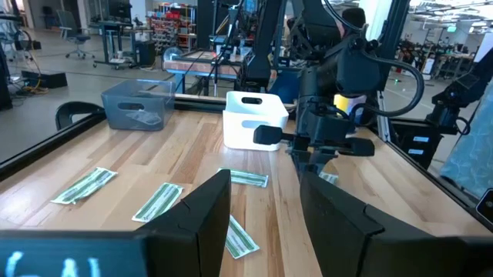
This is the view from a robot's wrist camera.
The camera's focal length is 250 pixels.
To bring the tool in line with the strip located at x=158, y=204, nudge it left.
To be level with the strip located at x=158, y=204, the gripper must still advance 20.7 centimetres.
